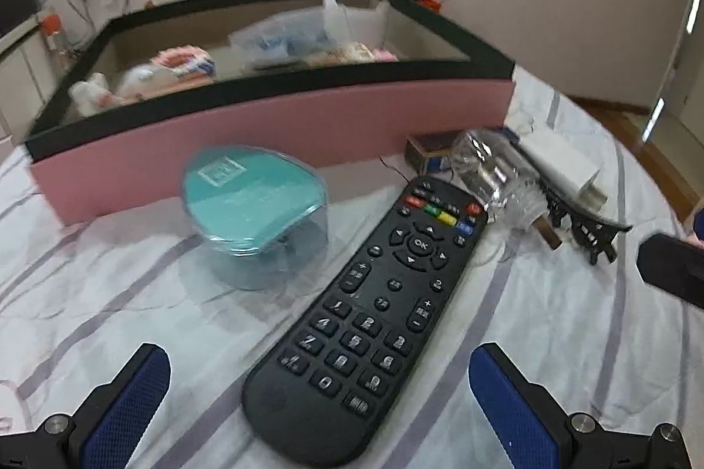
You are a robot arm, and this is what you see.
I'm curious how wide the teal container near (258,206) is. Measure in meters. About 0.053 m.
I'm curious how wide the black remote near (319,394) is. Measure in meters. About 0.042 m.
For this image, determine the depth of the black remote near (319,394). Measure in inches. About 4.3 in.
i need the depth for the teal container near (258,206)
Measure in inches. About 5.5 in.
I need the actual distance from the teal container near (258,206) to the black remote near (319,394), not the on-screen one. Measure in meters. About 0.074 m.
